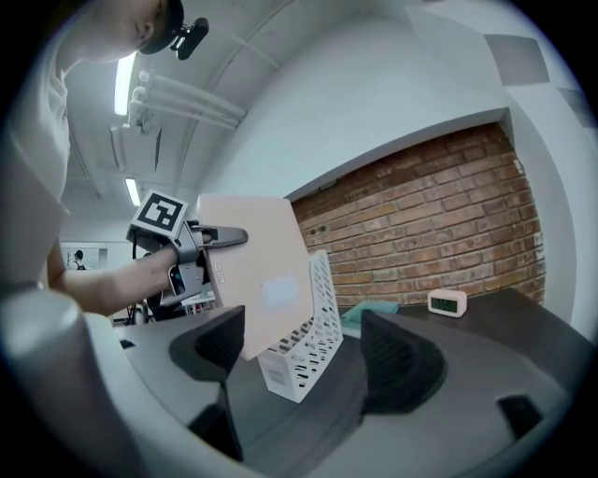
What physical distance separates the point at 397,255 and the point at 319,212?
0.471 meters

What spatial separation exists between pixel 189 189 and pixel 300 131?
354.7 centimetres

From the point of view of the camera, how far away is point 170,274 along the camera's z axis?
15.4 cm

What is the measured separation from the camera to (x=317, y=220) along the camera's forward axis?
0.817m

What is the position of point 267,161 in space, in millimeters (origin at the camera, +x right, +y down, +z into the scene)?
(-238, -557, 936)

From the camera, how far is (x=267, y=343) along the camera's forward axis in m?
0.227

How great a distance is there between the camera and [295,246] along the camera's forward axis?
0.362m

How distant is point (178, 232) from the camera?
156 mm

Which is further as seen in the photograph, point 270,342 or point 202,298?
point 202,298

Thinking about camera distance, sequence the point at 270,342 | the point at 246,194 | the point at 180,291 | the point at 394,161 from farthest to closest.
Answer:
the point at 246,194 → the point at 394,161 → the point at 270,342 → the point at 180,291

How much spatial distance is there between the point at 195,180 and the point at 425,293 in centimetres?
397.9

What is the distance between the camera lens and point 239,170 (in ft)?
4.064

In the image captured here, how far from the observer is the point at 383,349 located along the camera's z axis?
0.055 m

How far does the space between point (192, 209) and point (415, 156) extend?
13.610 ft

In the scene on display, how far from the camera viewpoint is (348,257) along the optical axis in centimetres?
69.0

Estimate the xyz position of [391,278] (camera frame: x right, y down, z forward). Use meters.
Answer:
(0.403, 0.179, 0.553)

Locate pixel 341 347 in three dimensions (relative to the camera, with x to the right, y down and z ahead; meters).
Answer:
(0.125, 0.334, 0.358)

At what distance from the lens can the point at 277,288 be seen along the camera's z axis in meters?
0.281

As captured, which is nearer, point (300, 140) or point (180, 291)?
point (180, 291)

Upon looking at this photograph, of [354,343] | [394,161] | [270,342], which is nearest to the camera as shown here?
[270,342]

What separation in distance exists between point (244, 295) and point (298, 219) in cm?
72.5

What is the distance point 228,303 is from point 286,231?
211 millimetres

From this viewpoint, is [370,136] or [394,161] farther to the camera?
[394,161]
